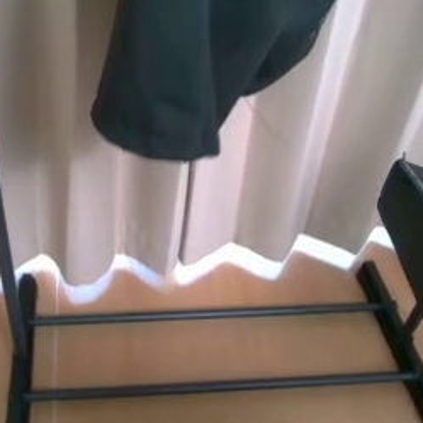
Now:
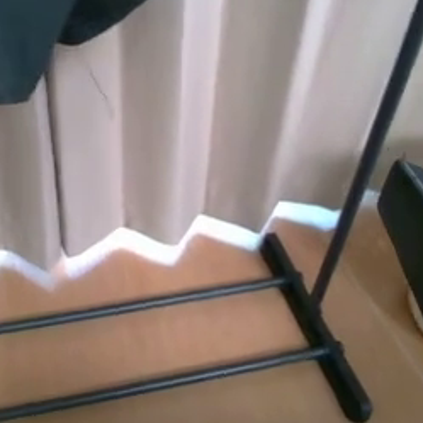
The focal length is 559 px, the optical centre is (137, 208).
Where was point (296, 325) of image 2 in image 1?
[387, 348]
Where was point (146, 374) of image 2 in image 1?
[246, 375]
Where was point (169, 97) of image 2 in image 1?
[295, 133]
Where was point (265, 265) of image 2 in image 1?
[362, 291]
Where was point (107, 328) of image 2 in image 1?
[213, 330]
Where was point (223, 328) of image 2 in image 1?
[318, 343]
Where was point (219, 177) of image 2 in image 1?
[326, 205]
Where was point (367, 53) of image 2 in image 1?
out of view
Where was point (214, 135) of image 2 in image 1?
[327, 167]
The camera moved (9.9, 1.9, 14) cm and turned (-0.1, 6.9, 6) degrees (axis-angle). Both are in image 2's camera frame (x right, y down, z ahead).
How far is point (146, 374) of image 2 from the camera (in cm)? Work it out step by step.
Match in image 1: (246, 375)
Lens distortion: small
Without the rotation = (246, 375) rotated by (0.1, -6.9, -6) degrees = (194, 362)
Shift in x = 194 - 146 = 48 px
Pixels from centre = 194 - 137 = 57 px
Depth = (focal length · move right - pixels from centre · move ahead) / shift = (559 · 9.9 - 57 · 14) / 48 = (5534.1 - 798) / 48 = 4736.1 / 48 = 98.7 cm
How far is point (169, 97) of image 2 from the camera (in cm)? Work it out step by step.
Match in image 1: (295, 133)
Lens distortion: small
Without the rotation = (295, 133) rotated by (0.1, -6.9, -6) degrees = (216, 122)
Shift in x = 216 - 169 = 47 px
Pixels from centre = 216 - 137 = 79 px
Depth = (focal length · move right - pixels from centre · move ahead) / shift = (559 · 9.9 - 79 · 14) / 47 = (5534.1 - 1106) / 47 = 4428.1 / 47 = 94.2 cm
